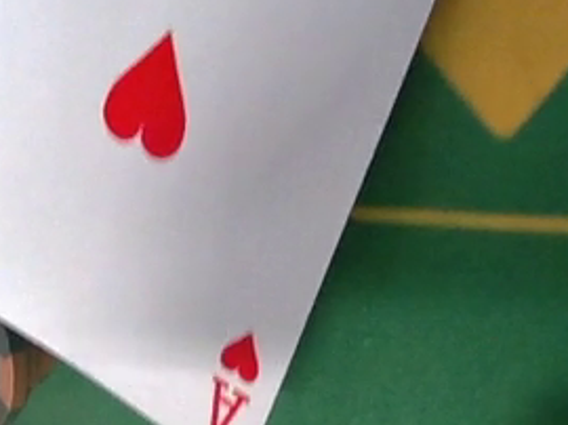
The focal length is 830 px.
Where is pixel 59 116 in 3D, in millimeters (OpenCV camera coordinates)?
(-31, -13, 114)

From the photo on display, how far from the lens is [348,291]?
10.4 cm

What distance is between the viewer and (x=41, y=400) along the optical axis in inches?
5.65

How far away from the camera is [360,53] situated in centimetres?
9.4

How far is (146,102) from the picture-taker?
0.354ft

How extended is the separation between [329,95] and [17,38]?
48 mm

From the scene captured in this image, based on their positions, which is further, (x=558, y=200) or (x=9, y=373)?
(x=9, y=373)

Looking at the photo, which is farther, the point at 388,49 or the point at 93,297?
the point at 93,297

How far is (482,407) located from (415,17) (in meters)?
0.045

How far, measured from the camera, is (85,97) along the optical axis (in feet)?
0.368

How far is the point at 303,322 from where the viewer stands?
10.0 cm

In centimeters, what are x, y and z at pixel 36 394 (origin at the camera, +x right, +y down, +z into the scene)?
(-4.4, 3.3, 14.4)

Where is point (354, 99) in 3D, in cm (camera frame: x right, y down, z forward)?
(0.8, -1.3, 9.6)

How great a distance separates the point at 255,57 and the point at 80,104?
27 mm

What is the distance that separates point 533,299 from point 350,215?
0.023m

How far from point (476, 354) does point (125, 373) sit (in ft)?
0.158

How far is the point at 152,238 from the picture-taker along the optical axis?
0.111 m

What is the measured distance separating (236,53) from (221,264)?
0.027 metres

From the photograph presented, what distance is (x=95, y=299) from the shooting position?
0.115 metres

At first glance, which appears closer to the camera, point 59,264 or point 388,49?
point 388,49

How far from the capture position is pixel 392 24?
9.1 centimetres
